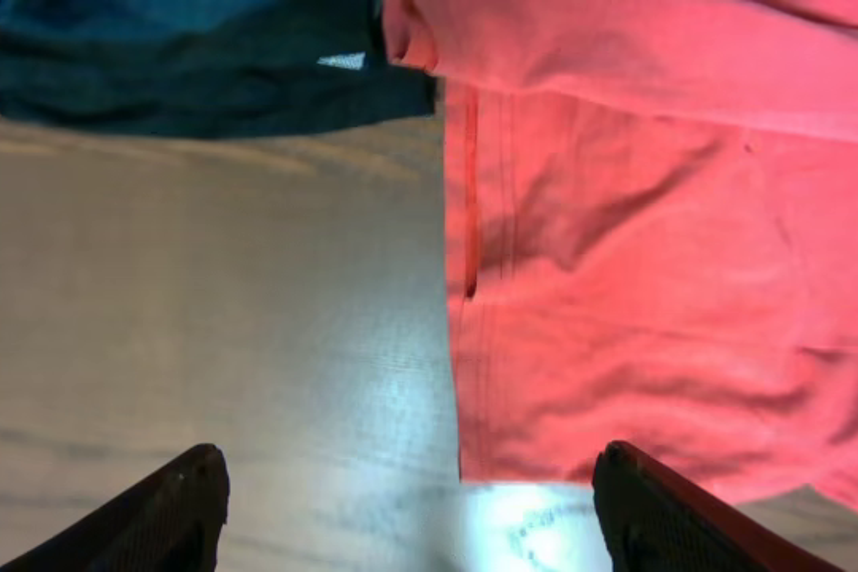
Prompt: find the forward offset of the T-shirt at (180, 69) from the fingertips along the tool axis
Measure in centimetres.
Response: Roughly 21.7 centimetres.

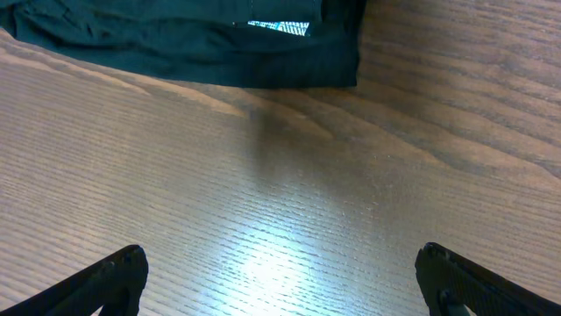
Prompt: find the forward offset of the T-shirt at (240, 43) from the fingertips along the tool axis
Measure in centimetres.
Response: Roughly 12.9 centimetres.

